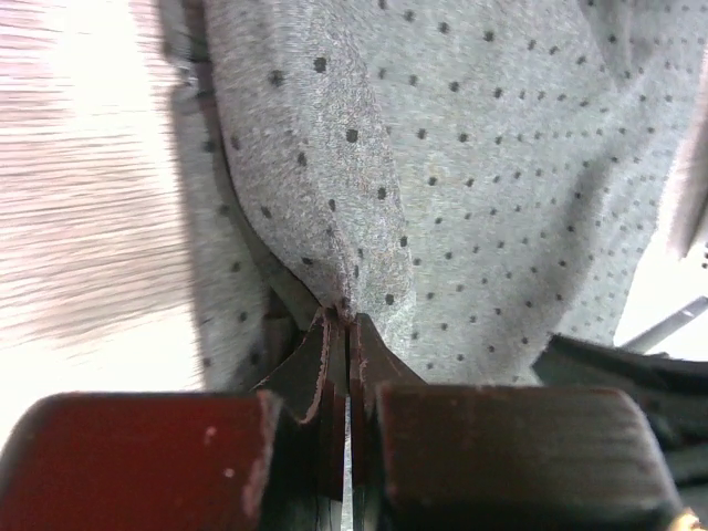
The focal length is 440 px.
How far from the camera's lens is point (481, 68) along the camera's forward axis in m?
0.195

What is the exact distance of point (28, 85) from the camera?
114mm

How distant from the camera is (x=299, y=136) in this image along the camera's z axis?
0.470ft

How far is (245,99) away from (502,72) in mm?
130

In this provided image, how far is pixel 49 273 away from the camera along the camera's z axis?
0.130 m

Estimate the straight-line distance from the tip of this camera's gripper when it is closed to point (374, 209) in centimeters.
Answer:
5.0

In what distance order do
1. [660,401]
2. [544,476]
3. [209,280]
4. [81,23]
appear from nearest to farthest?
[544,476] → [81,23] → [209,280] → [660,401]

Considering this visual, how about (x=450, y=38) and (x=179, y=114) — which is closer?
(x=179, y=114)

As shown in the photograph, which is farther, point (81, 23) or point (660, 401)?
point (660, 401)

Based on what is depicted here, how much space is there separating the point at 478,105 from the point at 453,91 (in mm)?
18

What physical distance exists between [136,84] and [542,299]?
0.243m

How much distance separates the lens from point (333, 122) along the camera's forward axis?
0.153 m

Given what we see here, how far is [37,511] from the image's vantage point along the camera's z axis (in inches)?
1.14

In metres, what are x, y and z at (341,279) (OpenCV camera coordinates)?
(-0.005, 0.004, 0.154)

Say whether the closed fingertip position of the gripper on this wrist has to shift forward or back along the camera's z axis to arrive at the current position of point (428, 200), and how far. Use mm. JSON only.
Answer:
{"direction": "forward", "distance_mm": 55}

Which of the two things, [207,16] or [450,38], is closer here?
[207,16]

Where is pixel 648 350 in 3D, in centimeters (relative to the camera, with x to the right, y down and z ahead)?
(34.6, 9.7, 50.5)

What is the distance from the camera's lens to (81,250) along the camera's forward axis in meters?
0.133

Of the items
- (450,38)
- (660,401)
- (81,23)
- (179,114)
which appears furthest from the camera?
(660,401)

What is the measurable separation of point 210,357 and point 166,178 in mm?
71

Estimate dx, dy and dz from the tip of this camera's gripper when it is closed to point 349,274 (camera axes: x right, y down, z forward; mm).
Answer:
(1, -16, 9)

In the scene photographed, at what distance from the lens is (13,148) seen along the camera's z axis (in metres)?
0.116

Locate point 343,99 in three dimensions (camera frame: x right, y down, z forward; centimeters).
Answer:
(-0.4, -6.0, 15.4)

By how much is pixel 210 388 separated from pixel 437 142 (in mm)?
144

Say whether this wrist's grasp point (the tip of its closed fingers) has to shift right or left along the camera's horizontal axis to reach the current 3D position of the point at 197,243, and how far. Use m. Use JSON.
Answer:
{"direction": "left", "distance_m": 0.053}

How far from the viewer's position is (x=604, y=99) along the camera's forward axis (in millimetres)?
253

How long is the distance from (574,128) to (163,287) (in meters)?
0.235
